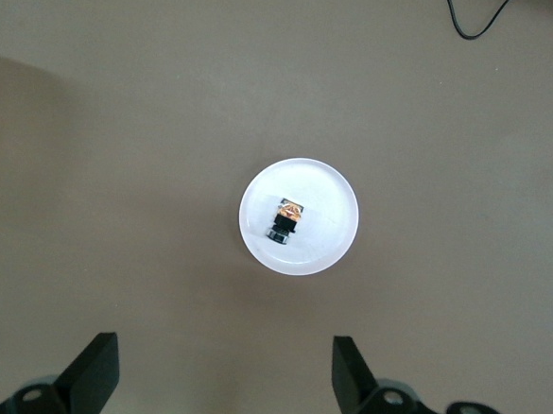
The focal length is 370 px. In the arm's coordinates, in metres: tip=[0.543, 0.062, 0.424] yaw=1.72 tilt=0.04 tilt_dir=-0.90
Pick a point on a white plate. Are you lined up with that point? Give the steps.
White plate: pixel (322, 237)
Where the gripper would land: (252, 213)
Offset right in the picture ≈ 0.112 m
Offset up in the picture ≈ -0.041 m
Picture right, in the arm's axes = (cos(yaw), sin(yaw)) = (cos(1.72), sin(1.72)) = (-0.149, 0.989)
Picture up, in the arm's axes = (-sin(yaw), cos(yaw)) = (-0.989, -0.149)
Move = offset right * picture right + offset up * picture up = 0.112 * (-0.149, 0.989) + (-0.041) * (-0.989, -0.149) = (0.024, 0.117) m
New position = tip + move = (0.543, 0.062) + (0.024, 0.117) = (0.567, 0.179) m
Length of the move = sqrt(0.024^2 + 0.117^2) = 0.119 m
Lined up (within 0.02 m)? 0.119 >= 0.02, so no
